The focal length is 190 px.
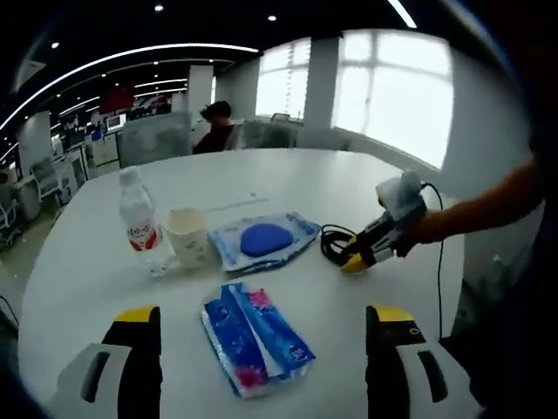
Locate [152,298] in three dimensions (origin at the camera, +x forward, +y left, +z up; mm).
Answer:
(230, 190, -122)

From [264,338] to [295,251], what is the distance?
18.5 centimetres

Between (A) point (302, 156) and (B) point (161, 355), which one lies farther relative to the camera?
(A) point (302, 156)

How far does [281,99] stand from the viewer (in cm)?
356.5

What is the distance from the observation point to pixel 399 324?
70mm

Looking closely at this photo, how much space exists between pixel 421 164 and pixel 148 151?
8.640ft

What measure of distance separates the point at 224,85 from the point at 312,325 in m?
7.538

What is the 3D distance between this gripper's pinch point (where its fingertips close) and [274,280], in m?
0.173

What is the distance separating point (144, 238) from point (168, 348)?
0.155 meters

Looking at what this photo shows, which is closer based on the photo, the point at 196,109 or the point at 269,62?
the point at 269,62

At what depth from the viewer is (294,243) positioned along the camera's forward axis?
0.357 meters

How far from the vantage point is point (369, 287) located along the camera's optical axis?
0.930 feet

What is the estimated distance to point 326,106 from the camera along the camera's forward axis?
8.710 feet

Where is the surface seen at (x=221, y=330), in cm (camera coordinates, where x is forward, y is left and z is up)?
(19.4, 6.2, -13.5)

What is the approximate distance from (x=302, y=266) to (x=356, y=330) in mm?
147

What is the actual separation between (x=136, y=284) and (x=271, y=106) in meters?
4.666

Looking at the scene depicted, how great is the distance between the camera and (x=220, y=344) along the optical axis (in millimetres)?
181

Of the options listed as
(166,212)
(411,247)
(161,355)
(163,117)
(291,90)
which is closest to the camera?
(161,355)

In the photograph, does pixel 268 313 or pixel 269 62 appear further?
pixel 269 62

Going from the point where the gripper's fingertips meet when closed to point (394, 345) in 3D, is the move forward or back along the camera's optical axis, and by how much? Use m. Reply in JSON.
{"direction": "back", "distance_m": 0.068}

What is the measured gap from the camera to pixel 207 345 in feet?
0.621

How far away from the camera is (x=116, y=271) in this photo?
0.253 metres

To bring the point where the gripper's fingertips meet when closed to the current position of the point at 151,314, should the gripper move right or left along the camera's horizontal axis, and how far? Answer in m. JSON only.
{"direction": "left", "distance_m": 0.065}

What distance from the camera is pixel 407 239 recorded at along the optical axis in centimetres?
24.4

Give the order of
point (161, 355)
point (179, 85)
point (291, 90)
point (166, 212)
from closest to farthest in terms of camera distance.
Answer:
point (161, 355) → point (166, 212) → point (291, 90) → point (179, 85)

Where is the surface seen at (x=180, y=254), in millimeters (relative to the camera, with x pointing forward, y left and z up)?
(272, 150, -55)

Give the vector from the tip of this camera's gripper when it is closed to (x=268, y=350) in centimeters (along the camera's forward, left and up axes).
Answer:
(3.3, 0.1, -8.2)
